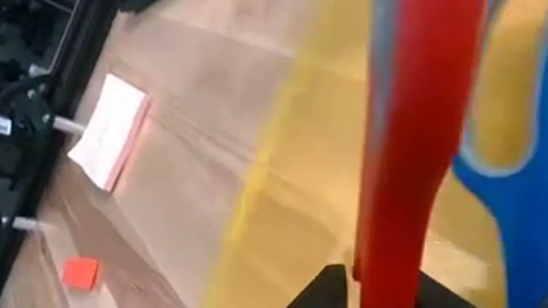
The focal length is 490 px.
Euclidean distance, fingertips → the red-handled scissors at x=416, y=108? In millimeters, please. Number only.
64

